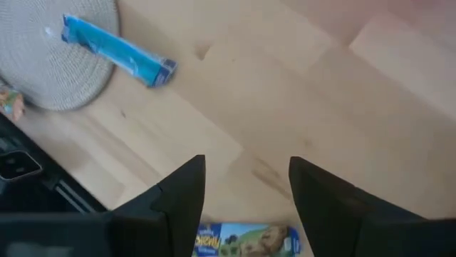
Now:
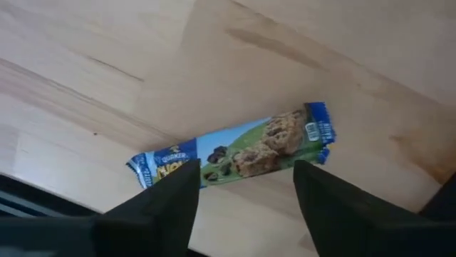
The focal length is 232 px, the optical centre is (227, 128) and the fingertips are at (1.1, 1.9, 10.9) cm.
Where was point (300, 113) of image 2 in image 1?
[282, 231]
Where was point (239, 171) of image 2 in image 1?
[241, 255]
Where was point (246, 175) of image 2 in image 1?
out of view
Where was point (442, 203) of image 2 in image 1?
out of view
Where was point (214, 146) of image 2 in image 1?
[230, 233]
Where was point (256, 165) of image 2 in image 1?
[251, 254]
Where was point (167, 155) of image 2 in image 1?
[203, 229]
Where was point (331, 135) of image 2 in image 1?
[298, 249]
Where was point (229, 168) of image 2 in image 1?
[235, 251]
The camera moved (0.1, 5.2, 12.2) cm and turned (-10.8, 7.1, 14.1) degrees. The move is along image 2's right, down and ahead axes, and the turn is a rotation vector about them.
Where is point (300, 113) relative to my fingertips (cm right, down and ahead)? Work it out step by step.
In image 1: (282, 231)
Lens distortion: small
Without the rotation = (282, 231) rotated by (10.8, -7.1, -14.1) degrees = (267, 169)
Shift in y = 169 - 113 = 56 px
Pixels from centre = 169 - 128 = 41 px
Depth = (focal length * move down - pixels from centre * move ahead) / shift = (232 * 5.2 - 41 * 12.2) / 56 = (1206.4 - 500.2) / 56 = 706.2 / 56 = 12.6 cm
Right of the camera = (x - centre x) * depth / focal length = (300 - 227) * 12.6 / 232 = 4.0 cm
Down from the camera = (y - centre y) * depth / focal length = (113 - 128) * 12.6 / 232 = -0.8 cm
Offset = (right, down, depth) - fingertips = (4.0, -0.8, 12.6) - (1.1, 1.9, 10.9) = (2.9, -2.7, 1.7) cm
Between the fingers? no
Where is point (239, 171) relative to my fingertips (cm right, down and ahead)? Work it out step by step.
In image 1: (241, 255)
Lens distortion: small
Without the rotation = (241, 255) rotated by (10.8, -7.1, -14.1) degrees = (235, 200)
Shift in y = 200 - 171 = 29 px
Pixels from centre = 200 - 128 = 72 px
Depth = (focal length * move down - pixels from centre * move ahead) / shift = (232 * 5.2 - 72 * 12.2) / 29 = (1206.4 - 878.4) / 29 = 328 / 29 = 11.3 cm
Right of the camera = (x - centre x) * depth / focal length = (239 - 227) * 11.3 / 232 = 0.6 cm
Down from the camera = (y - centre y) * depth / focal length = (171 - 128) * 11.3 / 232 = 2.1 cm
Offset = (right, down, depth) - fingertips = (0.6, 2.1, 11.3) - (1.1, 1.9, 10.9) = (-0.5, 0.2, 0.4) cm
Between the fingers? yes
